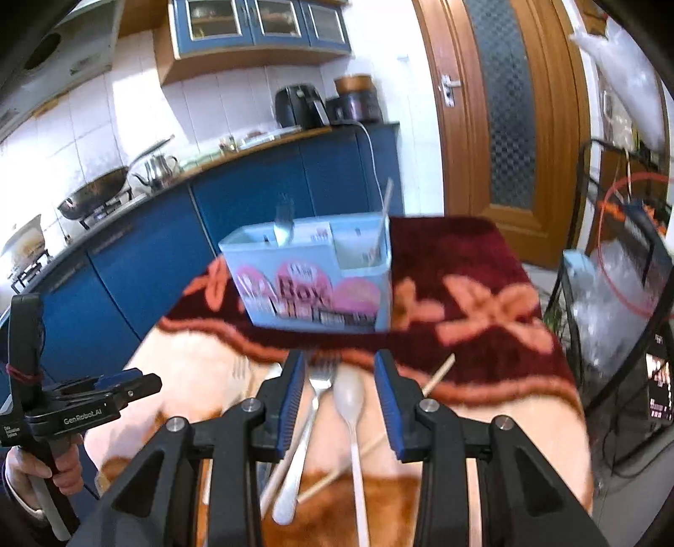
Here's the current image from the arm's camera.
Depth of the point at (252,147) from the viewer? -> 0.736 meters.
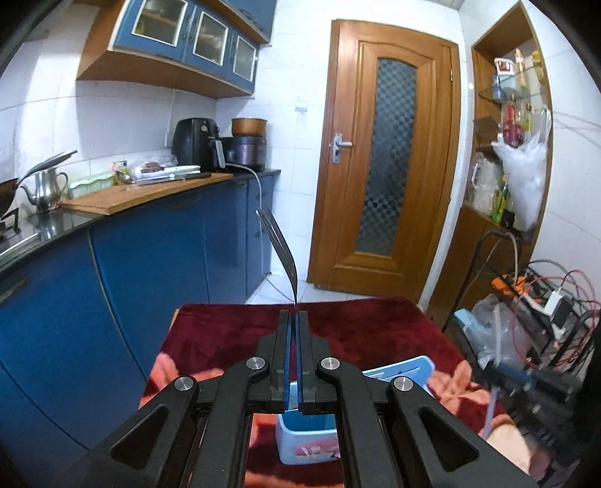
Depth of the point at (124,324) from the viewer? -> 0.520 meters.
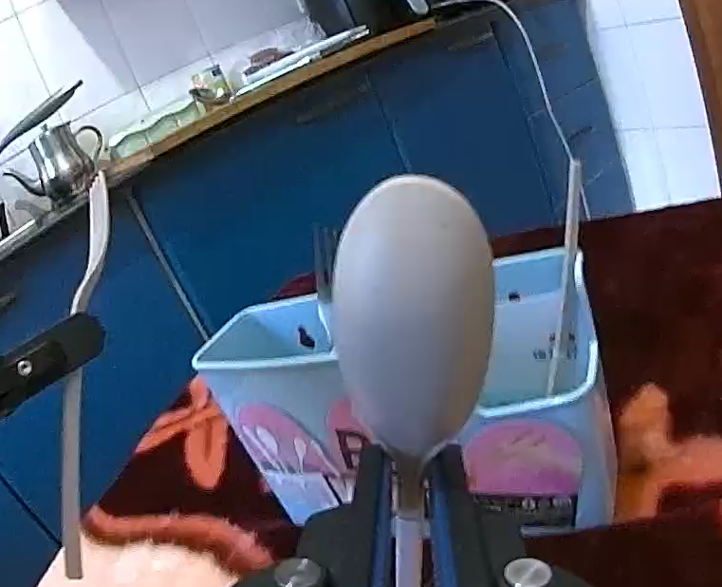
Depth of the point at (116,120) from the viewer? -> 1.194 meters.
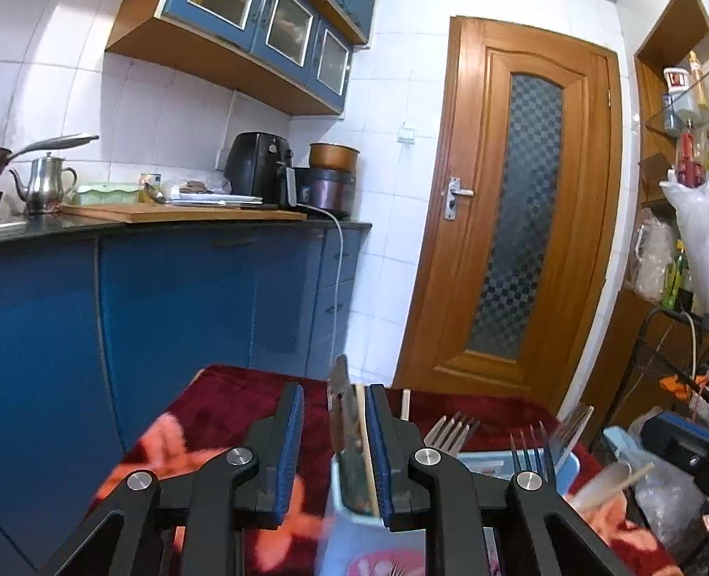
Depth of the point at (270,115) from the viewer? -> 1.459 meters.
